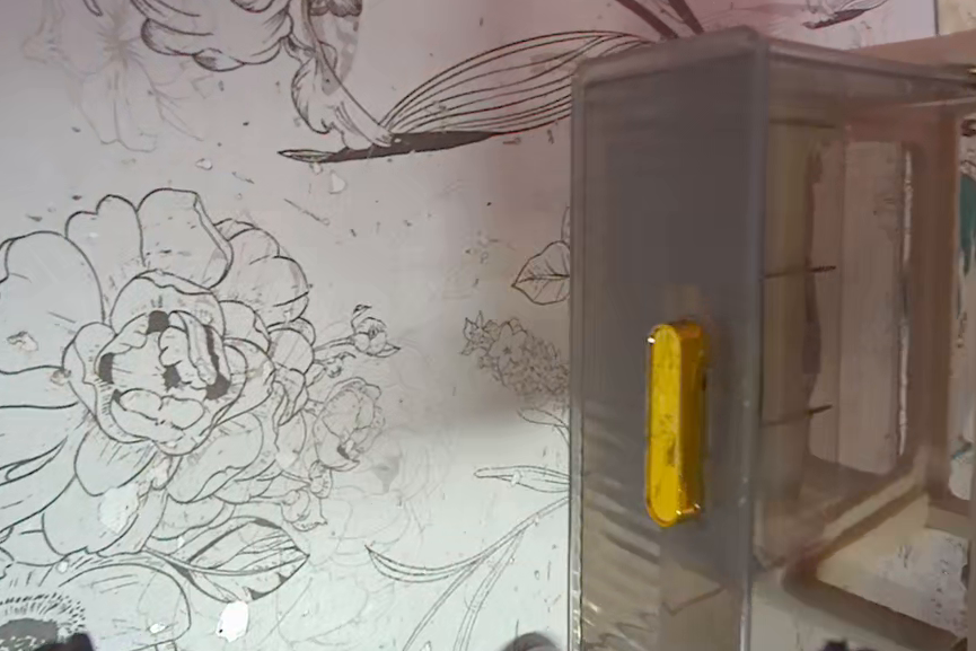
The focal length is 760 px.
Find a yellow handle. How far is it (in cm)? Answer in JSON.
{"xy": [674, 342], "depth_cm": 19.4}
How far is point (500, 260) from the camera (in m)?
0.324
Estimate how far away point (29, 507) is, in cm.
21.7
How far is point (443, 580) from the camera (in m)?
0.313
